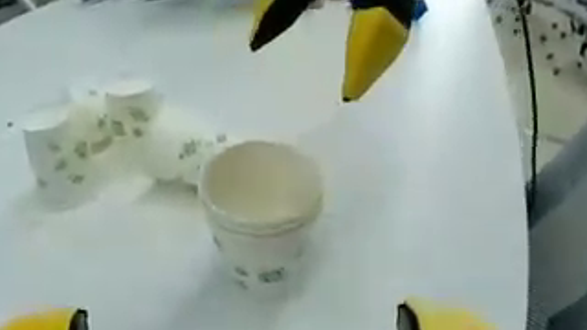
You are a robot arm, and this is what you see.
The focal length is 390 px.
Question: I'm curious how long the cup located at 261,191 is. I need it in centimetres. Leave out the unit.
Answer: 9.5

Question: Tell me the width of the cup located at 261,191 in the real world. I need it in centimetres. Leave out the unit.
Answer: 6.7

